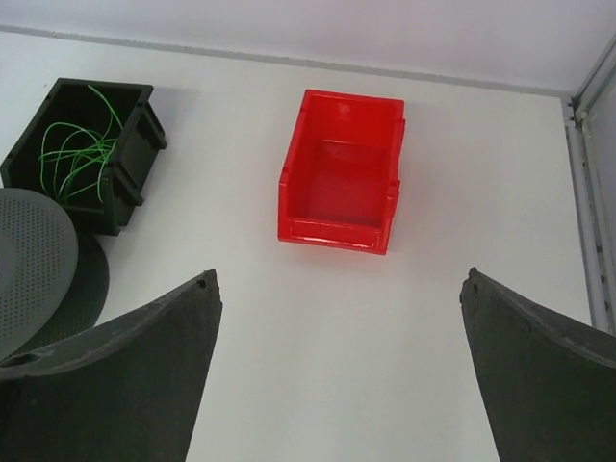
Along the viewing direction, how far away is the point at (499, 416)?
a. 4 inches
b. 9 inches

a.

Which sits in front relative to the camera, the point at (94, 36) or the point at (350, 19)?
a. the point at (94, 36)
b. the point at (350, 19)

b.

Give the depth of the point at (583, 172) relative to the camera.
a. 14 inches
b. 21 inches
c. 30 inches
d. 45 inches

b.

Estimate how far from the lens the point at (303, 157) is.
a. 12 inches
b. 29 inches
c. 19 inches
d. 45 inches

c.

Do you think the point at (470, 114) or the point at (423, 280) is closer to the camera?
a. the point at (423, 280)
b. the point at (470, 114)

a.

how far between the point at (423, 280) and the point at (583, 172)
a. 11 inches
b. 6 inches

a.

